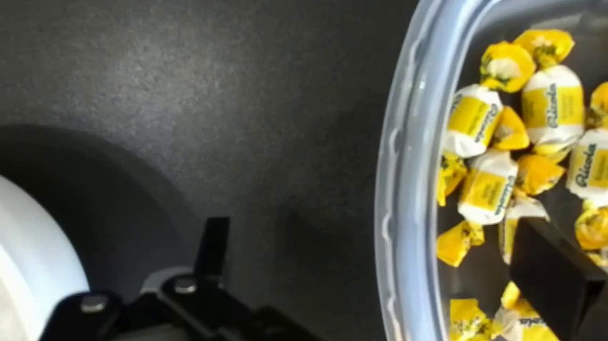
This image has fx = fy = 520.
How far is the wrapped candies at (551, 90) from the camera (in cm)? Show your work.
Actual size ≈ 4.4 cm
Endpoints: (545, 30), (557, 151)
Size in pixels = √((557 - 545)² + (151 - 30)²) = 122 px
Distance = focal length · actual size / size in pixels = 520 · 4.4 / 122 = 18.8 cm
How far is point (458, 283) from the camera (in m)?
0.206
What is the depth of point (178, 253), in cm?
21.2
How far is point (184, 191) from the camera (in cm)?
20.9
